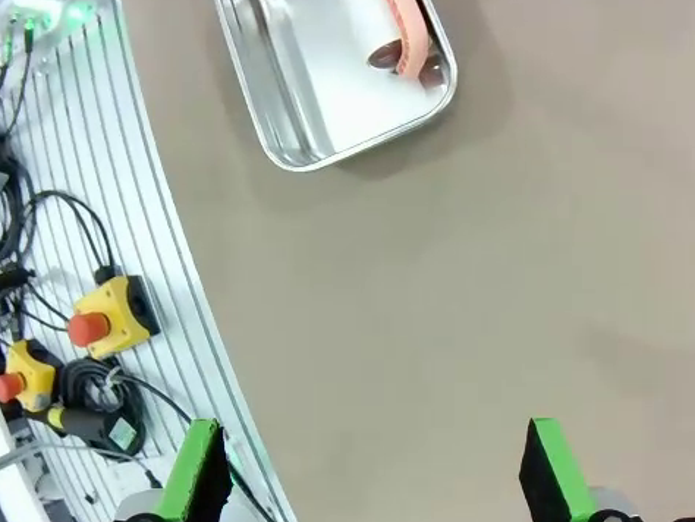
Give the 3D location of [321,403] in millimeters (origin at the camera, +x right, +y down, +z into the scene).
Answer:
(-20, 107, 389)

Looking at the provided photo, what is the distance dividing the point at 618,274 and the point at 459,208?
0.11m

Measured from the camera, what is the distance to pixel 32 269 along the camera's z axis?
696 mm

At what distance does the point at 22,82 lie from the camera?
0.62m

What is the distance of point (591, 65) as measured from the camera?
0.994 ft

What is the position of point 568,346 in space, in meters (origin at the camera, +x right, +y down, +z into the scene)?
(0.145, 0.056, 0.325)

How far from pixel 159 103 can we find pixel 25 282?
1.260 ft

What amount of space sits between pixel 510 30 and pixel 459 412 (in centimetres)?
26.5

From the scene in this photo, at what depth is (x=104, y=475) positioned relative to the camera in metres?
0.69

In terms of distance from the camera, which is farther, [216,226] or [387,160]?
[216,226]

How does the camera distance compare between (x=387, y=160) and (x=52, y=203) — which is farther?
(x=52, y=203)

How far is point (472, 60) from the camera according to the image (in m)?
0.33

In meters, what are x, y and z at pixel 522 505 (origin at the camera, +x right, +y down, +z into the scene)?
(0.126, 0.178, 0.343)

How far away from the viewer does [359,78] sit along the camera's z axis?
1.171ft

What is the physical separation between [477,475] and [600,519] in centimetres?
29.1

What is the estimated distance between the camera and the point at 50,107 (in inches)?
25.97

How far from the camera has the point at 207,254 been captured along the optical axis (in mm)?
411

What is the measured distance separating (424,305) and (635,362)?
15.0 centimetres

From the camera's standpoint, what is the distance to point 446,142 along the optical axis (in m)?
0.34

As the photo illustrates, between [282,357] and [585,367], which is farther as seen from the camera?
[282,357]

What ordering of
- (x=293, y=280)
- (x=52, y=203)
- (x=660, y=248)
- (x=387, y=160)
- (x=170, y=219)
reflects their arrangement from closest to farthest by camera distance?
(x=660, y=248), (x=387, y=160), (x=293, y=280), (x=170, y=219), (x=52, y=203)

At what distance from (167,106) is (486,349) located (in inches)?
12.41

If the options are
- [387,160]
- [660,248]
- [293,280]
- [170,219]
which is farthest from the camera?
[170,219]
